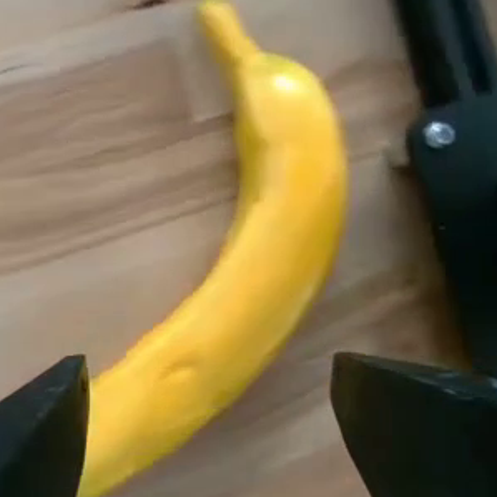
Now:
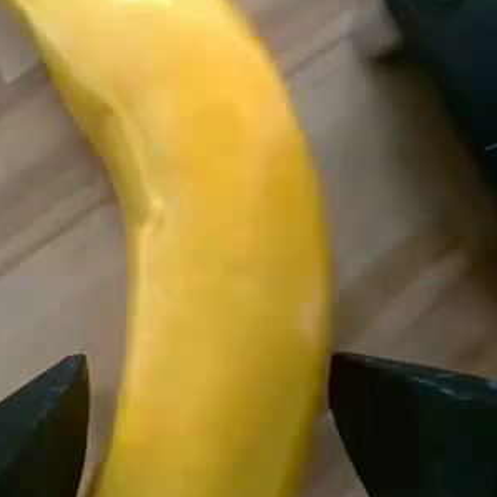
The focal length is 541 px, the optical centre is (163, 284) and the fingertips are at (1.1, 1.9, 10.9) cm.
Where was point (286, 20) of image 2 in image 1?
[357, 132]
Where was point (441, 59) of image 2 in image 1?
[426, 178]
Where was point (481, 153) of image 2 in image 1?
[436, 232]
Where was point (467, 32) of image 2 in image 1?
[442, 169]
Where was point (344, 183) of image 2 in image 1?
[361, 230]
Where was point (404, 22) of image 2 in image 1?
[413, 156]
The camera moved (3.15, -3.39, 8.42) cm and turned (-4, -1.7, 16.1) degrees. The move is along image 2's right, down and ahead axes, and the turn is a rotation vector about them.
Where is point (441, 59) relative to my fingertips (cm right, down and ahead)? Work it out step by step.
Same point in image 1: (426, 178)
Lens distortion: small
Corrected for the turn = (426, 178) rotated by (4, 1.7, -16.1) degrees = (405, 63)
Parallax in x = 405 − 441 = -36 px
Pixels from centre = 405 − 163 = 242 px
Depth = (focal length × move right − pixels from centre × move ahead) / parallax = (541 × 3.15 − 242 × 8.42) / (-36) = (1704.15 − 2037.64) / (-36) = -333.49 / (-36) = 9.3 cm
Right of the camera = (x − centre x) × depth / focal length = (441 − 163) × 9.3 / 541 = 4.8 cm
Down from the camera = (y − centre y) × depth / focal length = (59 − 284) × 9.3 / 541 = -3.9 cm
Offset = (right, down, depth) − fingertips = (4.8, -3.9, 9.3) − (1.1, 1.9, 10.9) = (3.7, -5.8, -1.6) cm
Is that point where the fingertips would close? no
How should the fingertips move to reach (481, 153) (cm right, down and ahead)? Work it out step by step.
Same point in image 1: (436, 232)
Lens distortion: small
Corrected for the turn = (436, 232) rotated by (4, 1.7, -16.1) degrees = (429, 114)
Parallax in x = 429 − 481 = -52 px
Pixels from centre = 429 − 163 = 266 px
Depth = (focal length × move right − pixels from centre × move ahead) / parallax = (541 × 3.15 − 266 × 8.42) / (-52) = (1704.15 − 2239.72) / (-52) = -535.57 / (-52) = 10.3 cm
Right of the camera = (x − centre x) × depth / focal length = (481 − 163) × 10.3 / 541 = 6.1 cm
Down from the camera = (y − centre y) × depth / focal length = (153 − 284) × 10.3 / 541 = -2.5 cm
Offset = (right, down, depth) − fingertips = (6.1, -2.5, 10.3) − (1.1, 1.9, 10.9) = (5.0, -4.4, -0.6) cm
Is that point where the fingertips would close? no
